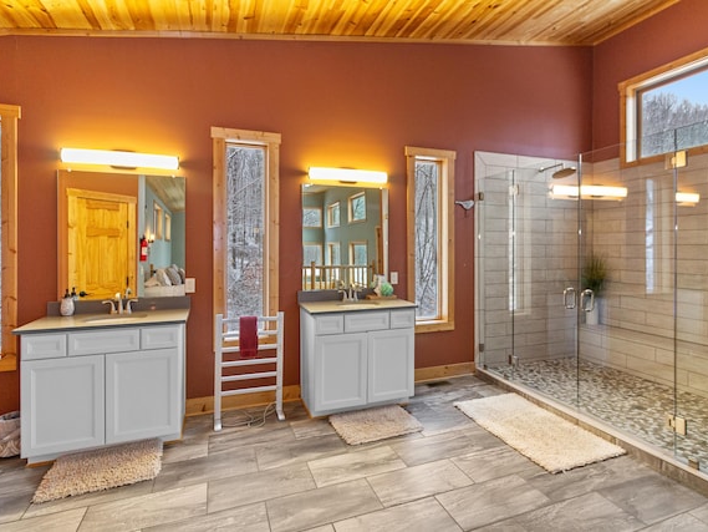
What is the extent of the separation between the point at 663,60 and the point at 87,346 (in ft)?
18.1

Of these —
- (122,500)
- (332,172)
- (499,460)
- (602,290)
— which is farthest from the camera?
(602,290)

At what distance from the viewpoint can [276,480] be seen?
7.33 ft

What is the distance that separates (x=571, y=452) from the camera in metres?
2.48

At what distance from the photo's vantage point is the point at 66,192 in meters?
2.81

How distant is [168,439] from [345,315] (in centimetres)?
148

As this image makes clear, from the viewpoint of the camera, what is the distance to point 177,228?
3.08m

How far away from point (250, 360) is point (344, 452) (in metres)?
1.04

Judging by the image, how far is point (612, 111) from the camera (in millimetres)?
4351

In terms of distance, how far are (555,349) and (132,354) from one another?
4107 millimetres

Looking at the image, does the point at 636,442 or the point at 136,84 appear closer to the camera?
the point at 636,442

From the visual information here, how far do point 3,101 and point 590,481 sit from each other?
4473mm

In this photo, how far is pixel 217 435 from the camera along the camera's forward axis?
9.13 ft

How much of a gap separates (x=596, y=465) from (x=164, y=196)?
3506mm

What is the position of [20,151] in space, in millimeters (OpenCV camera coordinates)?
(-2344, -805, 2734)

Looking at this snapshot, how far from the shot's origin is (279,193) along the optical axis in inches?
132

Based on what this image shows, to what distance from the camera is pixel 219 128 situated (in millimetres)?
3156

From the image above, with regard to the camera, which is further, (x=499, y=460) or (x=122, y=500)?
(x=499, y=460)

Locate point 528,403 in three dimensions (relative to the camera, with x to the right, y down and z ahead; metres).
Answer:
(1.49, 1.17, 3.32)

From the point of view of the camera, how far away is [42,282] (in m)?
2.80

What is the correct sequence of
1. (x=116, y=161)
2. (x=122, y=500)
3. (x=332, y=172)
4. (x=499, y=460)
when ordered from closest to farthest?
(x=122, y=500)
(x=499, y=460)
(x=116, y=161)
(x=332, y=172)

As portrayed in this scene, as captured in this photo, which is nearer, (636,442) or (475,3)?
(636,442)

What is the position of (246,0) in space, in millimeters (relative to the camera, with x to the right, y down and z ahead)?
(-756, -1871, 2743)
